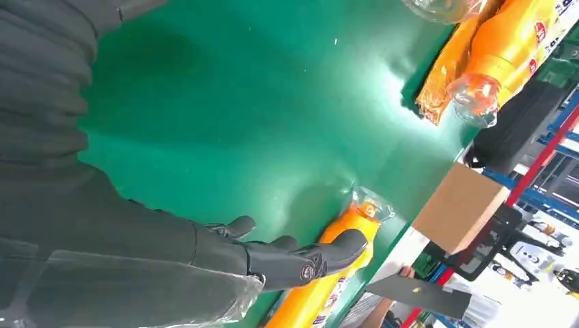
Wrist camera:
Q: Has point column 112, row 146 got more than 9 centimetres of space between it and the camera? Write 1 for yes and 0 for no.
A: 1
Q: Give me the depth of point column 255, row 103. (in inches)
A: Maybe 8 inches.
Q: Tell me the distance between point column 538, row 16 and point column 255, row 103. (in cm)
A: About 35 centimetres.
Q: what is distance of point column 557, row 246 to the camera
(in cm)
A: The depth is 262 centimetres.
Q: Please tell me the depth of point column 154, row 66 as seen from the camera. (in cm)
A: Roughly 16 centimetres from the viewpoint.
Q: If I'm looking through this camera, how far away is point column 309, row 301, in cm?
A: The depth is 37 centimetres.
